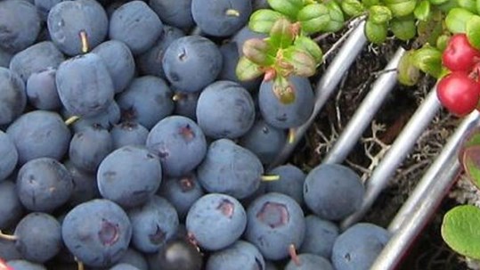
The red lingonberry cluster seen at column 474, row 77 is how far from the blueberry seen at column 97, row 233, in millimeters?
65 mm.

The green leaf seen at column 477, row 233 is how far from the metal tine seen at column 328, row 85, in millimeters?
57 mm.

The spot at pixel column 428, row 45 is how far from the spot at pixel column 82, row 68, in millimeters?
57 mm.

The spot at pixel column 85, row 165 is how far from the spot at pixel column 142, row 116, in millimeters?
14 mm.

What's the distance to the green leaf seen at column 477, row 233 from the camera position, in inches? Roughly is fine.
9 in.

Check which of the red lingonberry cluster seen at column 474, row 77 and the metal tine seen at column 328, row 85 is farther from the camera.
The metal tine.

